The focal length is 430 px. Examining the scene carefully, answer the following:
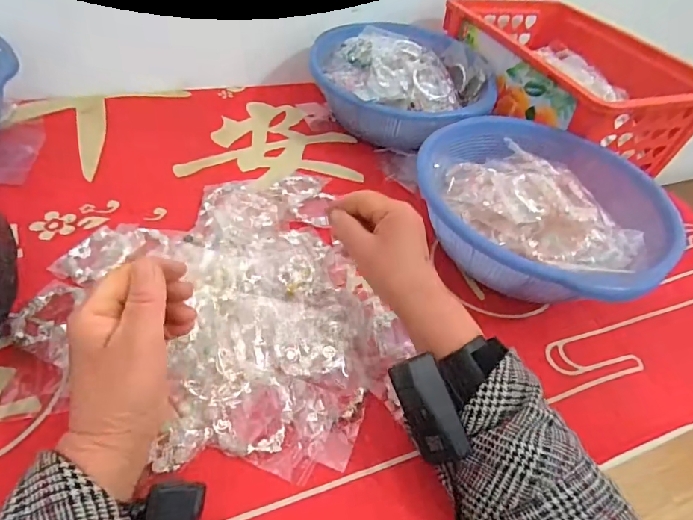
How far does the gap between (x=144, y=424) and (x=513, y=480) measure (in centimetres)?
22.9

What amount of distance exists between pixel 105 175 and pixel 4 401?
0.930 ft

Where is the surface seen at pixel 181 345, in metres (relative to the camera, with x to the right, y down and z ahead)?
(-0.131, 0.068, 0.337)

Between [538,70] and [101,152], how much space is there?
56.3cm

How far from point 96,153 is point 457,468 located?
0.54 metres

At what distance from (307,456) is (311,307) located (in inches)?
4.92

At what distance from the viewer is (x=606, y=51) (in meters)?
0.68

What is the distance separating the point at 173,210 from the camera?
48.9 cm

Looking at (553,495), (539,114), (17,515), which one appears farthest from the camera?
(539,114)

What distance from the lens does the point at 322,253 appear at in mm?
447

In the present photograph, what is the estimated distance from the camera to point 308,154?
0.59 meters

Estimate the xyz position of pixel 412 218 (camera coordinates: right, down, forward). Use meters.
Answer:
(0.052, -0.032, 0.333)

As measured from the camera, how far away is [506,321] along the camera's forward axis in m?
0.43

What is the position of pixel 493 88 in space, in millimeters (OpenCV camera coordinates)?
(199, -232, 576)

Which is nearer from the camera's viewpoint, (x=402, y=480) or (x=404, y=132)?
(x=402, y=480)

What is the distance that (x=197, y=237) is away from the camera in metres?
0.44

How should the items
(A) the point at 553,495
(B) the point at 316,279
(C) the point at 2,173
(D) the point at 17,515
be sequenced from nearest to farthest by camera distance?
(D) the point at 17,515, (A) the point at 553,495, (B) the point at 316,279, (C) the point at 2,173

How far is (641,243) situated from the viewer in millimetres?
404

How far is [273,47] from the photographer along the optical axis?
32.54 inches

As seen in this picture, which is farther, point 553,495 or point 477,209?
point 477,209

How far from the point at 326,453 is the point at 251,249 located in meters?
0.20

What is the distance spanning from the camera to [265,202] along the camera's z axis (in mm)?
484

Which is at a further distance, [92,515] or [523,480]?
[523,480]
